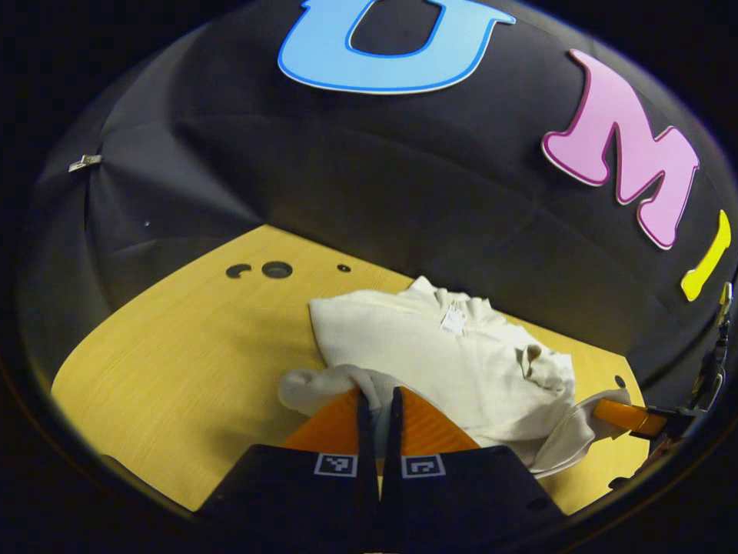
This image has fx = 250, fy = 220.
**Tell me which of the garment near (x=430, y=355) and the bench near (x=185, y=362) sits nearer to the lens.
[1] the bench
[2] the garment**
1

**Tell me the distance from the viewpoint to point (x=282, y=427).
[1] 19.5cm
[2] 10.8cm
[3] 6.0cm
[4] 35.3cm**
1

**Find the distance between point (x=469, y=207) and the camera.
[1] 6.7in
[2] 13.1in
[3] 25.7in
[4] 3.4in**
2

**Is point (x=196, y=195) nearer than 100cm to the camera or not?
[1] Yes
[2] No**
1

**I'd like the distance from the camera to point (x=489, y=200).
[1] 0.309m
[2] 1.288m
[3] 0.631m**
1

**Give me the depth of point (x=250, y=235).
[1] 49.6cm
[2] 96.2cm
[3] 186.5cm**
1

